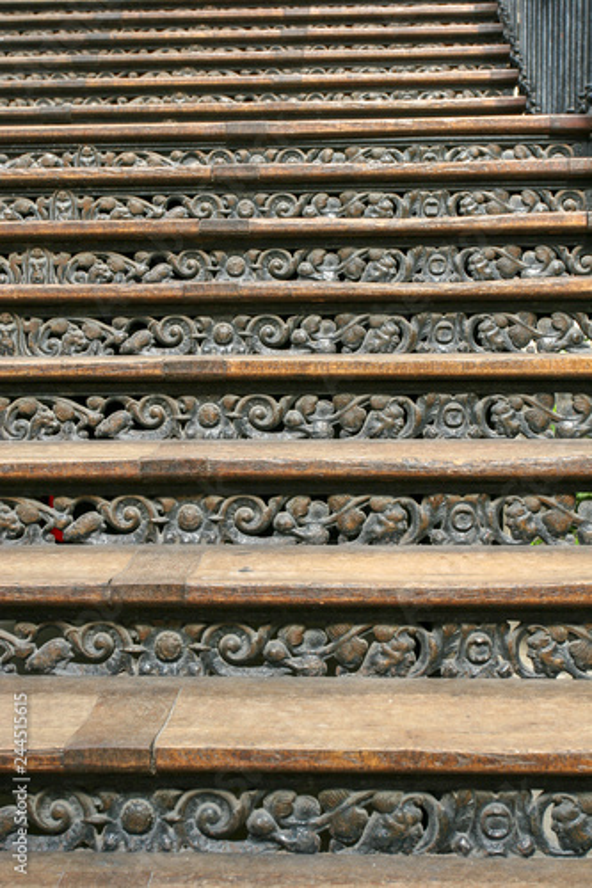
Looking at the picture, what's the actual width of the worn wooden plank at (x=121, y=729)?
=> Around 0.14 m across.
Estimate the camera's range to the worn wooden plank at (x=121, y=729).
=> Approximately 1.81 m.
